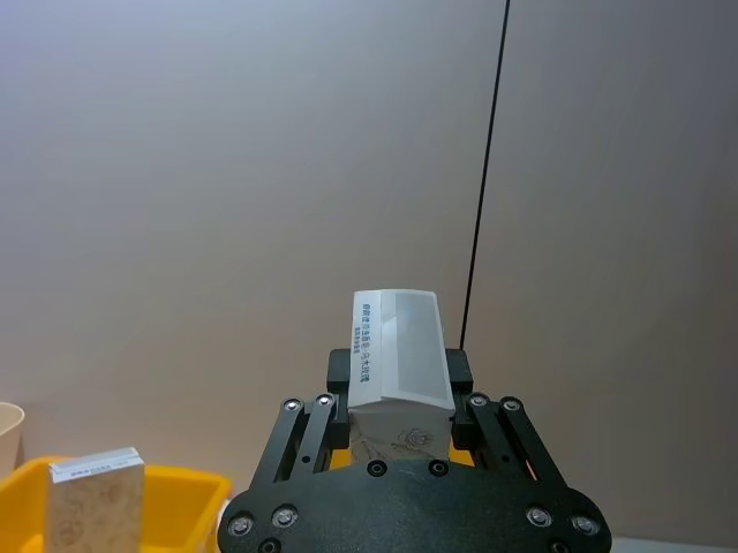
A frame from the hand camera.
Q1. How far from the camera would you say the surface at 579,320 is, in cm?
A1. 50.3 cm

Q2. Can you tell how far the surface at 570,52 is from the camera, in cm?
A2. 47.8 cm

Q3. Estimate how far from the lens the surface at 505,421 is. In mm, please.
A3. 147 mm

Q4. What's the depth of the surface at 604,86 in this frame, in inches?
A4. 19.0 in

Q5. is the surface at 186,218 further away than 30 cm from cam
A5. Yes

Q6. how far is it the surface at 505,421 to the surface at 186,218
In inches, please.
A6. 16.6 in

